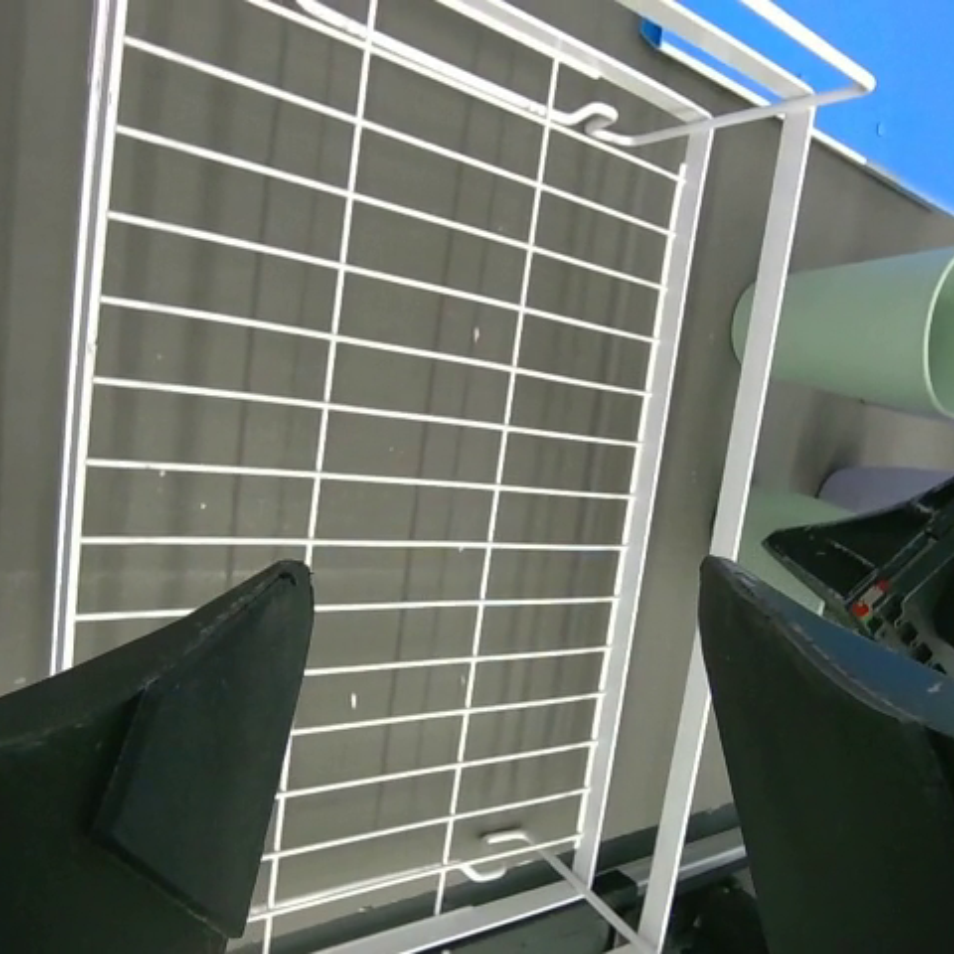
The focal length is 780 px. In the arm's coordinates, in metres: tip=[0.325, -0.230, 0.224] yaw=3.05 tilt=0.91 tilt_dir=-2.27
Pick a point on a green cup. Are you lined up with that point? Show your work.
Green cup: pixel (905, 332)
Going straight down, the gripper lands at: (208, 460)
Gap right in the image: about 0.300 m
Gap up in the image: about 0.051 m
Image right, in the arm's axes = (cos(yaw), sin(yaw)) = (cos(3.05), sin(3.05)) = (-0.996, 0.091)
Image up, in the arm's axes = (-sin(yaw), cos(yaw)) = (-0.091, -0.996)
Move = gap right * image right + gap up * image up = 0.300 * (-0.996, 0.091) + 0.051 * (-0.091, -0.996) = (-0.303, -0.023) m
Goal = tip + move = (0.325, -0.230) + (-0.303, -0.023) = (0.022, -0.253) m
Distance to move = sqrt((-0.303)^2 + (-0.023)^2) = 0.304 m
Lined up (within 0.02 m)? 0.304 >= 0.02, so no
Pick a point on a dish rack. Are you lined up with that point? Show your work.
Dish rack: pixel (432, 507)
Going straight down, the gripper lands at: (208, 460)
Gap right in the image: about 0.104 m
Gap up in the image: about -0.033 m
Image right, in the arm's axes = (cos(yaw), sin(yaw)) = (cos(3.05), sin(3.05)) = (-0.996, 0.091)
Image up, in the arm's axes = (-sin(yaw), cos(yaw)) = (-0.091, -0.996)
Move = gap right * image right + gap up * image up = 0.104 * (-0.996, 0.091) + (-0.033) * (-0.091, -0.996) = (-0.101, 0.042) m
Goal = tip + move = (0.325, -0.230) + (-0.101, 0.042) = (0.224, -0.188) m
Distance to move = sqrt((-0.101)^2 + 0.042^2) = 0.109 m
Lined up (within 0.02 m)? 0.109 >= 0.02, so no
